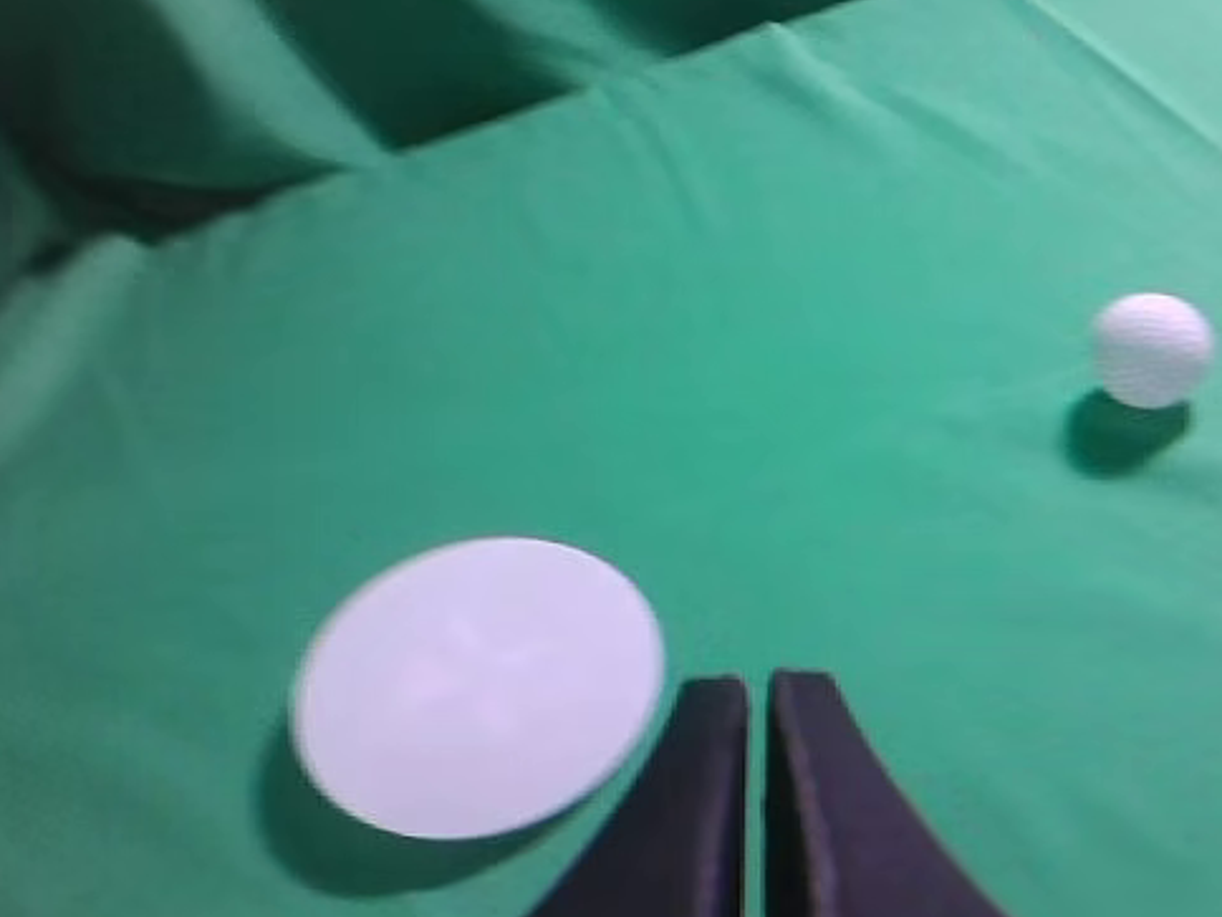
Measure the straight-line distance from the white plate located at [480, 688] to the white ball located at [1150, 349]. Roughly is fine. 10 in
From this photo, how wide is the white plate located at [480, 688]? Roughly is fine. 5 in
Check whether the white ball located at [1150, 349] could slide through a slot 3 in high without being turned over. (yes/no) yes
